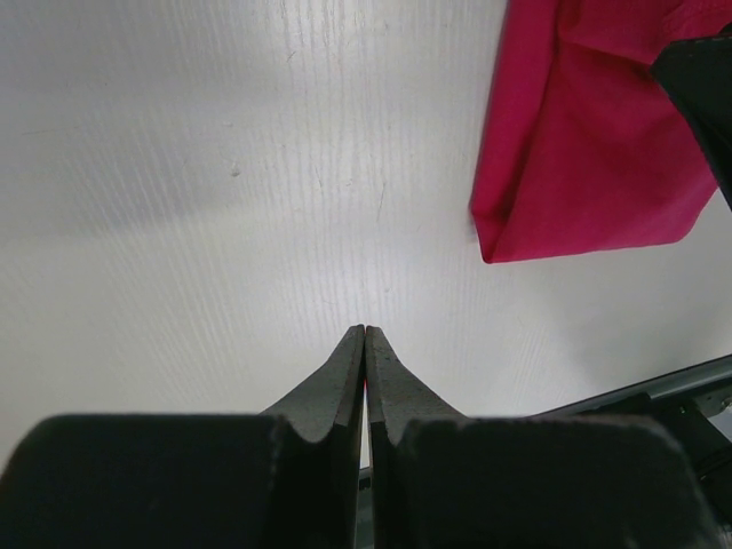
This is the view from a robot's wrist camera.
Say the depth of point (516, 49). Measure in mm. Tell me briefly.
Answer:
The estimated depth of point (516, 49) from the camera is 208mm.
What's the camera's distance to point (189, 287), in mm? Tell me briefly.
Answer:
Point (189, 287) has a depth from the camera of 243mm.
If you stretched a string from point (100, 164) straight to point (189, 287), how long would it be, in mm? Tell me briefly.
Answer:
Point (100, 164) and point (189, 287) are 76mm apart.
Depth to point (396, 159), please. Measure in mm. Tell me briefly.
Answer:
Point (396, 159) appears at a camera distance of 232mm.
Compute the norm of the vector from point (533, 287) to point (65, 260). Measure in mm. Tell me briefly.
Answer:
The actual distance between point (533, 287) and point (65, 260) is close to 289mm.
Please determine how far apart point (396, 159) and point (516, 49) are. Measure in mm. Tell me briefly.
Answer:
Taking depth into account, point (396, 159) and point (516, 49) are 75mm apart.
